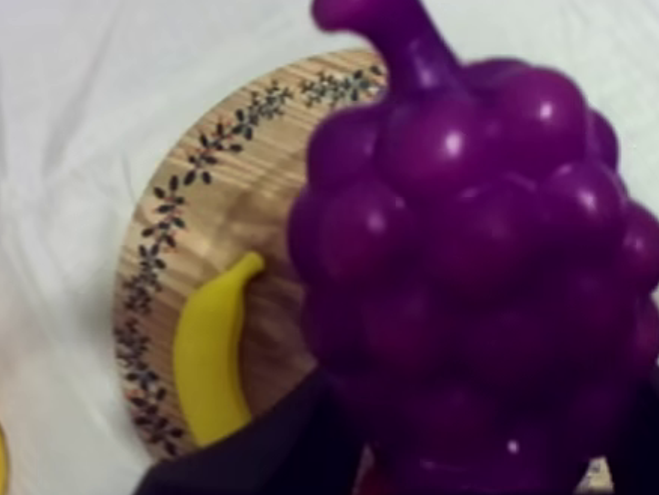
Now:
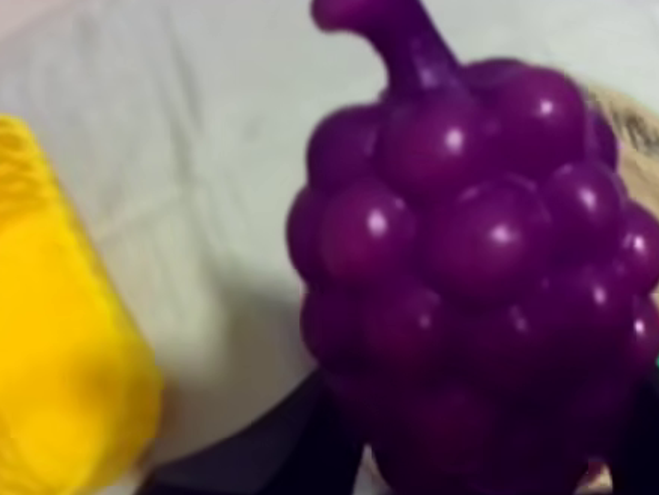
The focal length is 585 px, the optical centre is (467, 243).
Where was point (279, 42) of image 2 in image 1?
[82, 47]
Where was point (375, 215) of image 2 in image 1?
moved
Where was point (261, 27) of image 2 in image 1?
[65, 32]
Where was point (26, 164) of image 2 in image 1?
out of view
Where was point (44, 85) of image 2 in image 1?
out of view
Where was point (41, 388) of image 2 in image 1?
out of view
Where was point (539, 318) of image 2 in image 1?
moved
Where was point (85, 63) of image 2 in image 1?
out of view
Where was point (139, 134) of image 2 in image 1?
out of view
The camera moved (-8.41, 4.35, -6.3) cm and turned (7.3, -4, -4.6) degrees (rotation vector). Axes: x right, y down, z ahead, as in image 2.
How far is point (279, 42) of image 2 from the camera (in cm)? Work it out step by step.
Same point in image 1: (82, 47)
Lens distortion: too large to triangulate
Estimated depth ≈ 41.0 cm
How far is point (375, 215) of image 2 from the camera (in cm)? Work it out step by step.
Same point in image 1: it moved, so can't triangulate
Estimated depth ≈ 9.1 cm
